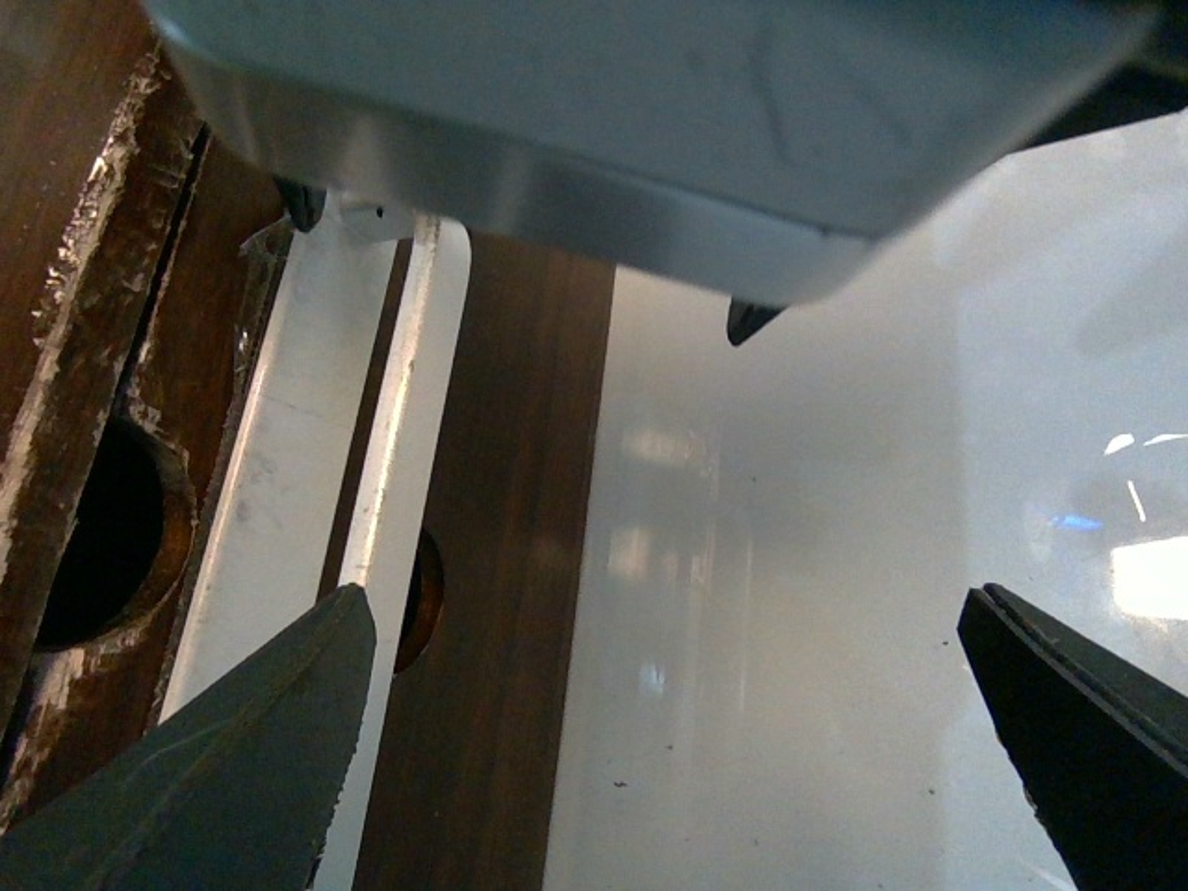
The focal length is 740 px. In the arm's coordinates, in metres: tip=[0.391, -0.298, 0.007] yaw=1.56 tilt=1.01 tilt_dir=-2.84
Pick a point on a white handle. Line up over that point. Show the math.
White handle: pixel (299, 503)
Spot straight below the gripper: (842, 712)
Gap right in the image ≈ -0.085 m
Gap up in the image ≈ 0.031 m
Image right, in the arm's axes = (cos(yaw), sin(yaw)) = (cos(1.56), sin(1.56)) = (0.011, 1.000)
Image up, in the arm's axes = (-sin(yaw), cos(yaw)) = (-1.000, 0.011)
Move = gap right * image right + gap up * image up = -0.085 * (0.011, 1.000) + 0.031 * (-1.000, 0.011) = (-0.032, -0.085) m
Goal = tip + move = (0.391, -0.298) + (-0.032, -0.085) = (0.359, -0.383) m
Distance to move = sqrt((-0.032)^2 + (-0.085)^2) = 0.091 m
Lined up to begin with (within 0.02 m)? 0.091 >= 0.02, so no
